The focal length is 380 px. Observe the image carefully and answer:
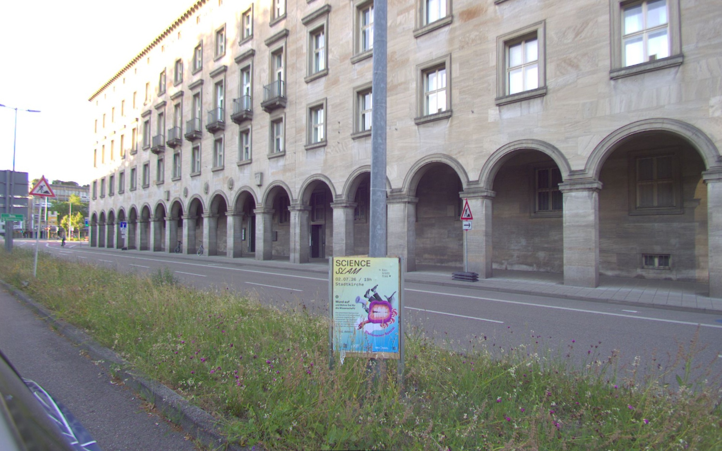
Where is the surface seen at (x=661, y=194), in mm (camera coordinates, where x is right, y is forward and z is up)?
(11262, 13809, 1046)

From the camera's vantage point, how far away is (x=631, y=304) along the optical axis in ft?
32.2

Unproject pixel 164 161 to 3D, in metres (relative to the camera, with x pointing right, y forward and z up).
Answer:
(-17.82, 34.91, 5.68)

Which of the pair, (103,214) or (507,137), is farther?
(103,214)

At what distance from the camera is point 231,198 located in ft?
88.1

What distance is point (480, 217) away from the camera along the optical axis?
14.5 metres

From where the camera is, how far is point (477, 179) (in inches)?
576

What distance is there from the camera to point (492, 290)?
12344 mm

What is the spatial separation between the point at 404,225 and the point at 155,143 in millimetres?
28934

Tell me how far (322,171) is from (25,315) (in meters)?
15.0

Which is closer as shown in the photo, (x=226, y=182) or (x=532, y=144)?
(x=532, y=144)

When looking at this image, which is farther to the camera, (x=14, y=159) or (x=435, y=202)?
(x=14, y=159)

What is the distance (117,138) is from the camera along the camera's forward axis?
146 ft

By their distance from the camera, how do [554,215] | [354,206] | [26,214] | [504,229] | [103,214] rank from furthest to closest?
[103,214] > [26,214] > [354,206] > [504,229] > [554,215]

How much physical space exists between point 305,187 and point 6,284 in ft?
44.4

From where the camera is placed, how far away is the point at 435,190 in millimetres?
19715

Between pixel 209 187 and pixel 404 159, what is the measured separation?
59.4 feet

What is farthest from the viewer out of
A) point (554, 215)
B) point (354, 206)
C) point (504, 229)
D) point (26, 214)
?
point (26, 214)

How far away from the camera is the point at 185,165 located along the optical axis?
3184 centimetres

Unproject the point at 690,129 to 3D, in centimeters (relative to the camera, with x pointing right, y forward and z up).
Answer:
(937, 1049, 259)

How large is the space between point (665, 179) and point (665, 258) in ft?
9.12

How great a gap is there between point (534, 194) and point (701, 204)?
5.45 metres

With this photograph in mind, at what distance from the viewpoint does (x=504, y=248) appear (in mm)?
17237
